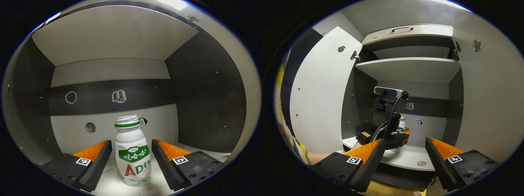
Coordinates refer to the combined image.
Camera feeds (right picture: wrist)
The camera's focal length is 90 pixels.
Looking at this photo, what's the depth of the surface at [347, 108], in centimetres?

38.7 cm

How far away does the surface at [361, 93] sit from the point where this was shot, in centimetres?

48.1 cm

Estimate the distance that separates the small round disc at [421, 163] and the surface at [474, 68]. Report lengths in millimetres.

403 mm

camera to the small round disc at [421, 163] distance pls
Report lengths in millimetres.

238 mm

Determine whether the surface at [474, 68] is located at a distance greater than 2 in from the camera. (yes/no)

Yes

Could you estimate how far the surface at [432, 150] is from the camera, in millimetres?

89 mm

